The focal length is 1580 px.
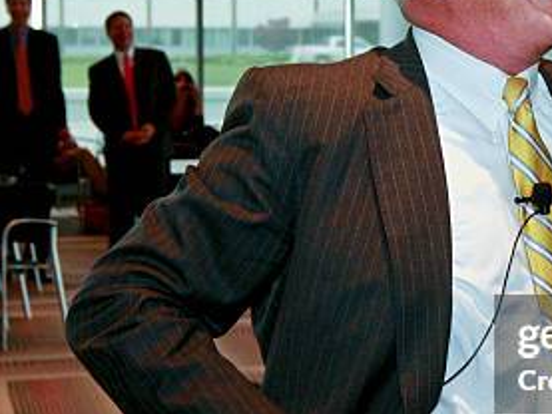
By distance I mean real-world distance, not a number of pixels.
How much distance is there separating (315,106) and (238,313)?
26cm

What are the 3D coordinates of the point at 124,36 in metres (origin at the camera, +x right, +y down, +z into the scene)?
(-1.06, -1.20, 11.28)

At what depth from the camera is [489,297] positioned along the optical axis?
1830mm

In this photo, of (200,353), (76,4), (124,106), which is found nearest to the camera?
(200,353)

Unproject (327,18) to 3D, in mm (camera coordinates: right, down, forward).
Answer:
(561, -2037, 17158)

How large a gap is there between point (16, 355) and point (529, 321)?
271 inches

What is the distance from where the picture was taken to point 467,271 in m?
1.83

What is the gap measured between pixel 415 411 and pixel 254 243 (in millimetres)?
265

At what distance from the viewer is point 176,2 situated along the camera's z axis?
1686 centimetres

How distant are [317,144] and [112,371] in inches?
14.0

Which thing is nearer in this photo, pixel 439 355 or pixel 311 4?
pixel 439 355

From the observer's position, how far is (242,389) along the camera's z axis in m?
1.73

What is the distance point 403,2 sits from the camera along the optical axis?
2042 millimetres

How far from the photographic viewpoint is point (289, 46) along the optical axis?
675 inches

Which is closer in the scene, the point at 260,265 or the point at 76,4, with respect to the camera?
the point at 260,265

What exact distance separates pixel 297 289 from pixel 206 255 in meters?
0.11

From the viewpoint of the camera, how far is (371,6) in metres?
17.3

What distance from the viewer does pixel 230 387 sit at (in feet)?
5.65

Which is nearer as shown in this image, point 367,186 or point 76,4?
point 367,186

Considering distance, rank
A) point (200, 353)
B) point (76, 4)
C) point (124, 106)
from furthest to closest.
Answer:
point (76, 4), point (124, 106), point (200, 353)

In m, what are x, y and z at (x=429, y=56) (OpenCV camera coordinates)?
(0.19, -0.19, 1.98)

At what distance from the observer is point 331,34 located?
1723 centimetres

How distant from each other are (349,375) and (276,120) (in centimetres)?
31
